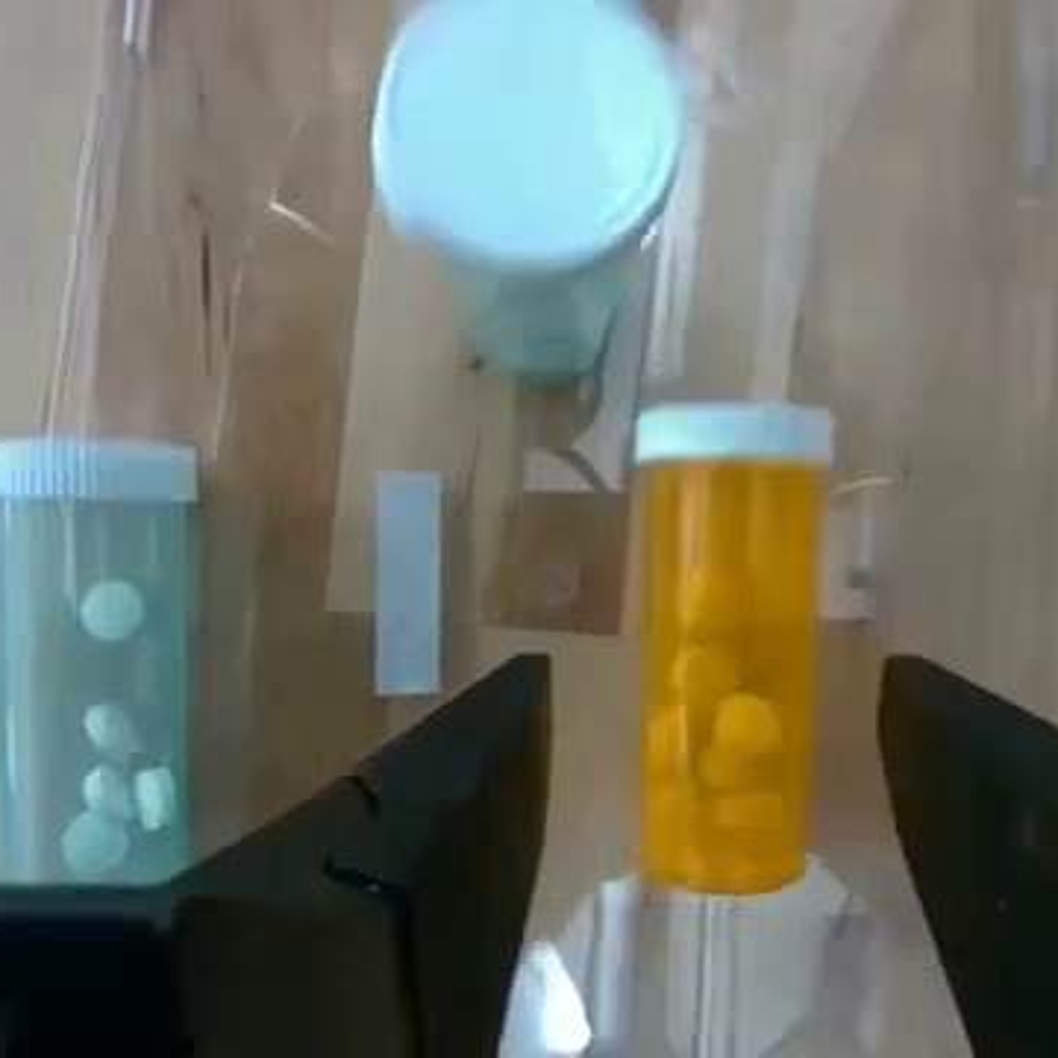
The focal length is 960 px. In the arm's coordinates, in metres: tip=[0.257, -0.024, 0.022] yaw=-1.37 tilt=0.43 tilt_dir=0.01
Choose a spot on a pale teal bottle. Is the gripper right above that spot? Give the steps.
Pale teal bottle: pixel (83, 662)
Spot straight below the gripper: (690, 676)
Error right in the image ≈ -0.087 m
Error up in the image ≈ 0.003 m
Image right, in the arm's axes = (cos(yaw), sin(yaw)) = (cos(-1.37), sin(-1.37)) = (0.199, -0.980)
Image up, in the arm's axes = (-sin(yaw), cos(yaw)) = (0.980, 0.199)
Move = error right · image right + error up · image up = -0.087 · (0.199, -0.980) + 0.003 · (0.980, 0.199) = (-0.014, 0.086) m
Goal = tip + move = (0.257, -0.024) + (-0.014, 0.086) = (0.243, 0.062) m
Distance to move = √((-0.014)² + 0.086²) = 0.087 m
Lined up (within 0.02 m)? 0.087 ≥ 0.02, so no
